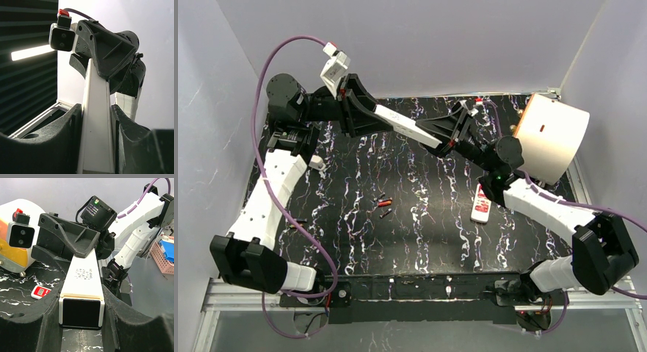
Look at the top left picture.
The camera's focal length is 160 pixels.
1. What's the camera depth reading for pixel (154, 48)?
Approximately 64.3 centimeters.
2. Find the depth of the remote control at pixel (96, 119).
Maybe 13.1 centimeters.
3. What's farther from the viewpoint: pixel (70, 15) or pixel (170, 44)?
Pixel (70, 15) is further away.
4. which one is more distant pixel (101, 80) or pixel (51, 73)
Looks like pixel (51, 73).
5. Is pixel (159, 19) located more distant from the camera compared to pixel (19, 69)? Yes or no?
no
